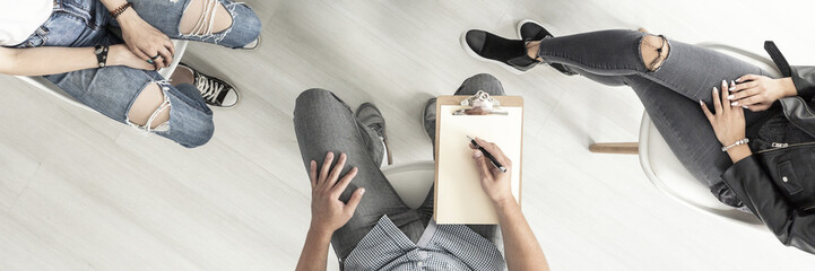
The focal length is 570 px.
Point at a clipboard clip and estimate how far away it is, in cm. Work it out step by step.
Position in the image: (480, 105)
Opposite edges: (453, 112), (508, 112)
Size in the image = 508 - 453 = 55 px
True size: about 13.2 cm
Depth = focal length * true size / size in the image = 570 * 13.2 / 55 = 136.8 cm
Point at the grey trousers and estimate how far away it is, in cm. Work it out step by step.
Position in the image: (662, 92)
Opposite edges: (554, 37), (744, 209)
Size in the image = sqrt((744 - 554)^2 + (209 - 37)^2) = 256 px
True size: about 67.8 cm
Depth = focal length * true size / size in the image = 570 * 67.8 / 256 = 151.0 cm
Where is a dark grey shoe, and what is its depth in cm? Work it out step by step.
Position in the image: (374, 124)
Opposite edges: (363, 104), (392, 163)
Size in the image = sqrt((392 - 363)^2 + (163 - 104)^2) = 66 px
True size: about 22.1 cm
Depth = focal length * true size / size in the image = 570 * 22.1 / 66 = 190.9 cm
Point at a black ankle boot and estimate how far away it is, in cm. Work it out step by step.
Position in the image: (499, 50)
Opposite edges: (461, 36), (538, 63)
Size in the image = sqrt((538 - 461)^2 + (63 - 36)^2) = 82 px
True size: about 27.9 cm
Depth = focal length * true size / size in the image = 570 * 27.9 / 82 = 193.9 cm
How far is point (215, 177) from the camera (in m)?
1.990
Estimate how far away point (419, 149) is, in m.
2.030
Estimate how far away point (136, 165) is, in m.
1.986
